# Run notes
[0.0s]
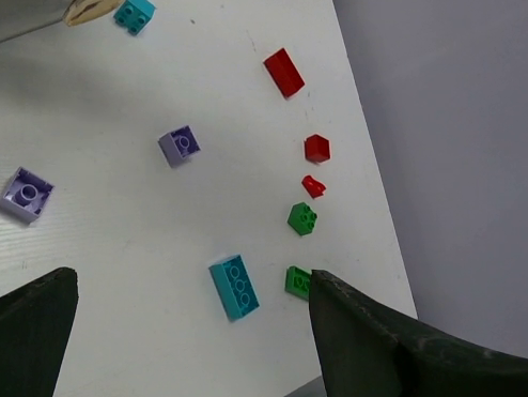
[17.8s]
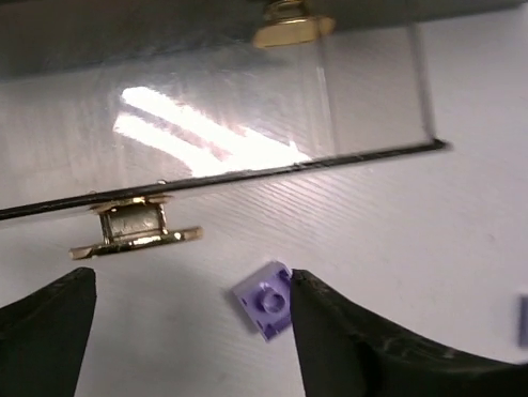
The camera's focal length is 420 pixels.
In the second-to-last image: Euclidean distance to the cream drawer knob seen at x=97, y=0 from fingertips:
15 cm
